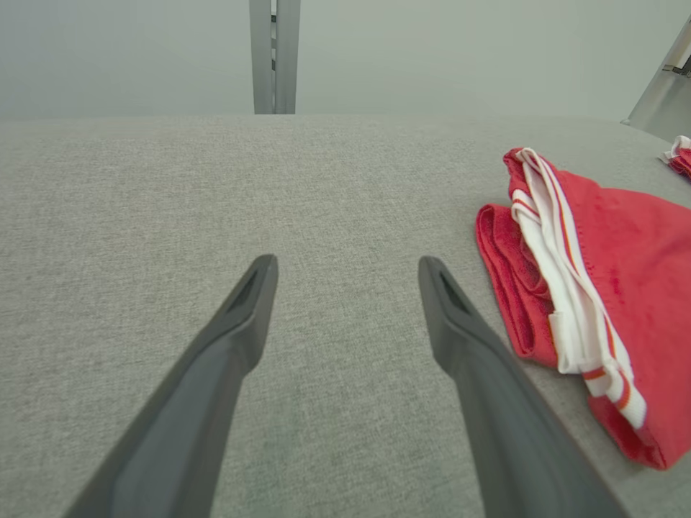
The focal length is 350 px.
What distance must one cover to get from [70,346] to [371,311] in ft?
0.425

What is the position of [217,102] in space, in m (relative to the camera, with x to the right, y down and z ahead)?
(-0.217, -0.268, 0.584)

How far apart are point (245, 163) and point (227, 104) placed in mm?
410

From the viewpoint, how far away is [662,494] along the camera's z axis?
136mm

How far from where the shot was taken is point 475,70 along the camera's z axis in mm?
686

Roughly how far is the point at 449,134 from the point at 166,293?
0.990ft

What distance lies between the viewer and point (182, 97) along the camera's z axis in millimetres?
558

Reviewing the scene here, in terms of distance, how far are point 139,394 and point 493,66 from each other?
0.808m

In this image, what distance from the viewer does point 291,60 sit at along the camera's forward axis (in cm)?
57.8

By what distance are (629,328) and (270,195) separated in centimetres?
20.9

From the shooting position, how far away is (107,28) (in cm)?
46.3

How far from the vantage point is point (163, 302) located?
0.160 m

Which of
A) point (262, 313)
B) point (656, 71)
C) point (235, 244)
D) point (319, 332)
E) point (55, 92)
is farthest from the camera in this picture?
point (656, 71)

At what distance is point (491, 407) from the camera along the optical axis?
0.216ft

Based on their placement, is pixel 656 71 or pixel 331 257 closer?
pixel 331 257

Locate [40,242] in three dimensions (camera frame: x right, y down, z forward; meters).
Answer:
(-0.158, -0.009, 0.175)

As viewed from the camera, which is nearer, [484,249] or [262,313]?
[262,313]

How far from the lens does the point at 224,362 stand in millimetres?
71

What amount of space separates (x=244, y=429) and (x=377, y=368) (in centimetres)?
5.8

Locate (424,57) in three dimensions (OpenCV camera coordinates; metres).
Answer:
(0.149, -0.377, 0.638)

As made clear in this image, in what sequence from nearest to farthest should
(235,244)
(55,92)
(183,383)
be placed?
(183,383) < (235,244) < (55,92)

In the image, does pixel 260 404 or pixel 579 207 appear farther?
pixel 579 207

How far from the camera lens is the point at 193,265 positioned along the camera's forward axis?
6.99 inches
